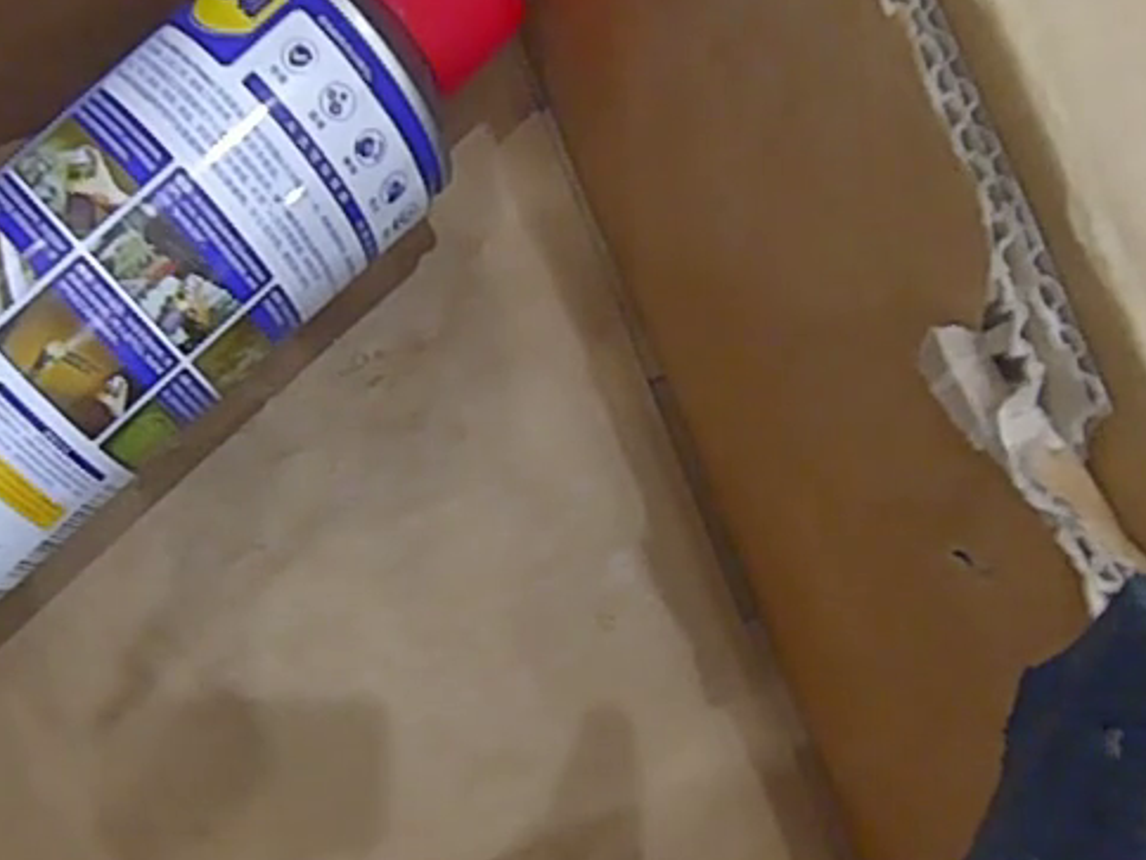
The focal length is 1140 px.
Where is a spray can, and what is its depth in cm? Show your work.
Pixel: (226, 181)
Endpoints: (28, 146), (237, 378)
Span in the image = sqrt((237 - 28)^2 + (378 - 146)^2) = 312 px
Real span ≈ 6.0 cm
Distance = focal length * real span / span in the image = 1140 * 6.0 / 312 = 21.9 cm
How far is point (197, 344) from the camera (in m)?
0.230
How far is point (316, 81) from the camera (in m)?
0.218
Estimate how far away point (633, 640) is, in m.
0.281
